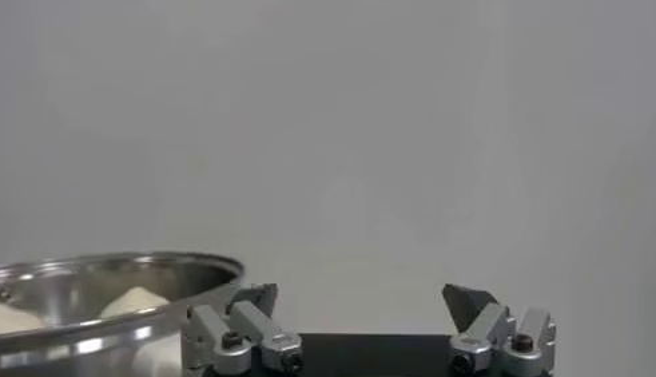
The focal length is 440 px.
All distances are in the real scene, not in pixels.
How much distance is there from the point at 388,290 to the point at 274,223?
187 millimetres

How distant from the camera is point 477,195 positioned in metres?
0.532

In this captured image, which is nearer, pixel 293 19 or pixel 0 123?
pixel 293 19

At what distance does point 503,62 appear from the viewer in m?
0.514

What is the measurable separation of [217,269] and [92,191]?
451 mm

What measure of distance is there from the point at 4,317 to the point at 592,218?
593 millimetres

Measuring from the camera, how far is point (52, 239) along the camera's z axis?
0.802 meters

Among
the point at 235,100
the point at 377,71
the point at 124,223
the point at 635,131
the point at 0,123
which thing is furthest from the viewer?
the point at 0,123

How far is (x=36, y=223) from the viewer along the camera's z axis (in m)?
0.816

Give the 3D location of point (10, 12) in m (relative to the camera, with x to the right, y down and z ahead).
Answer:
(-0.575, -0.318, 0.804)

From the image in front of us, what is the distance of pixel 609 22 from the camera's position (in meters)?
0.469

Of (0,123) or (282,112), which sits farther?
(0,123)

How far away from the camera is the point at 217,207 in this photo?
0.672 m

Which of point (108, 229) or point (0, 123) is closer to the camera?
point (108, 229)

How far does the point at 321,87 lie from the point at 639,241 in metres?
0.426

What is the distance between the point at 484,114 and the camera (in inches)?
20.69

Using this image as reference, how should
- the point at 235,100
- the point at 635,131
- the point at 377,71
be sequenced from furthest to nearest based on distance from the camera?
the point at 235,100, the point at 377,71, the point at 635,131

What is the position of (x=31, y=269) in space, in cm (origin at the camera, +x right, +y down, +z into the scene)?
(-31.2, 8.5, 46.6)

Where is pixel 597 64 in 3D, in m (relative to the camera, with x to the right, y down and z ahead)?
(0.302, -0.138, 0.477)

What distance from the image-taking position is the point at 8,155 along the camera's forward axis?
0.834 m

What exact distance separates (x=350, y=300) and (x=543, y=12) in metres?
0.429

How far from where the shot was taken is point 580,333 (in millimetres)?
494

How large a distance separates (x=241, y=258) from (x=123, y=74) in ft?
1.200
